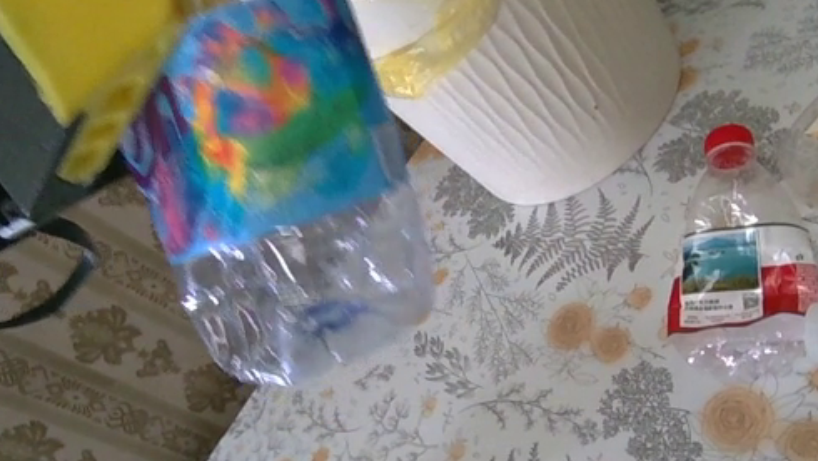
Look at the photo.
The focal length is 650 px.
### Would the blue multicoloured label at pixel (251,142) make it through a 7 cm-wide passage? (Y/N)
Y

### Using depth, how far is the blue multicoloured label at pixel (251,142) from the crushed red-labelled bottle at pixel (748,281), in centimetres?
32.8 cm

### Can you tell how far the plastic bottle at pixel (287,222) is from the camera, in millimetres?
142 mm

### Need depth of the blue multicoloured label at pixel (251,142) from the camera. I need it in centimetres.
13.8 cm

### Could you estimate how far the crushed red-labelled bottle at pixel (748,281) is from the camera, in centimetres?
38.4 cm

